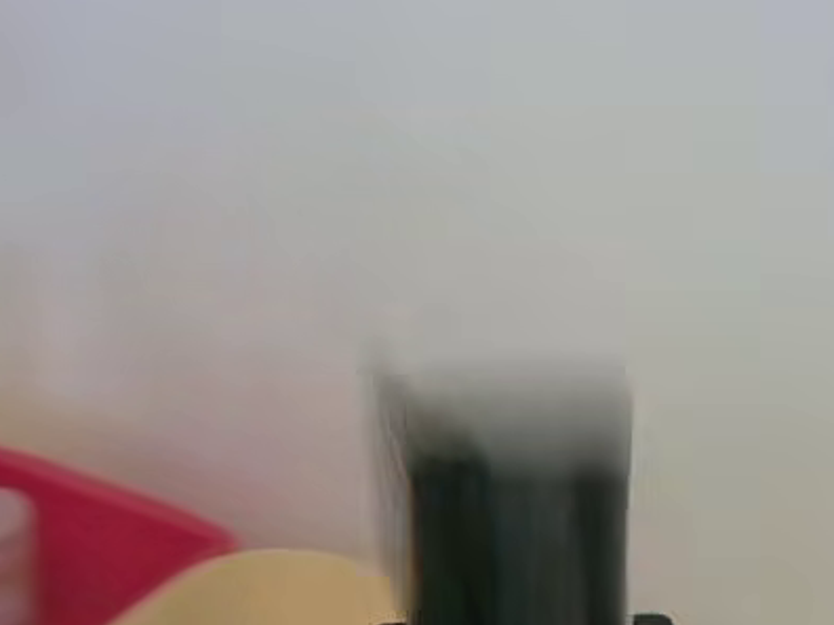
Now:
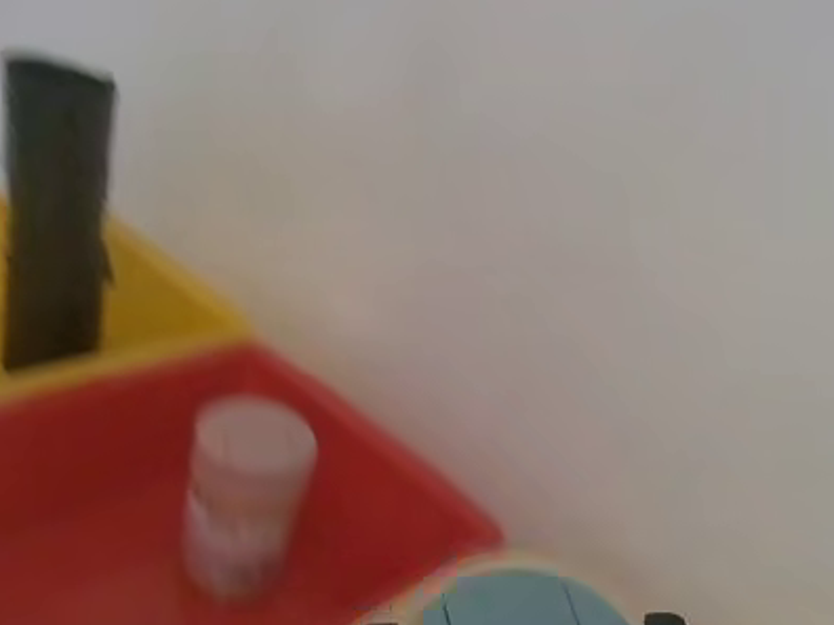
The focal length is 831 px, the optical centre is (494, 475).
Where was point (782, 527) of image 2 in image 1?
hidden
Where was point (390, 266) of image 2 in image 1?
[85, 337]
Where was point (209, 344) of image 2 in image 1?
out of view
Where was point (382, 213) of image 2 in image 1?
[61, 291]
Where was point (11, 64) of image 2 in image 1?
out of view
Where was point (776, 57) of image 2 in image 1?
[324, 68]
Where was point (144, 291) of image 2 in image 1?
out of view
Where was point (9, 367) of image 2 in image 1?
out of view
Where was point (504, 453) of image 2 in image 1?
[240, 475]
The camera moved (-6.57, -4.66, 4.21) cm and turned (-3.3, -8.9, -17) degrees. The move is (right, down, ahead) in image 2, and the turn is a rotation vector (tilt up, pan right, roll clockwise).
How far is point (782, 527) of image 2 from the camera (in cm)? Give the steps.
In image 1: hidden, so can't triangulate
Estimated depth ~ 36.4 cm
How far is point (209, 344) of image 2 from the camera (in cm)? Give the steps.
In image 1: out of view, so can't triangulate
Estimated depth ~ 39.9 cm
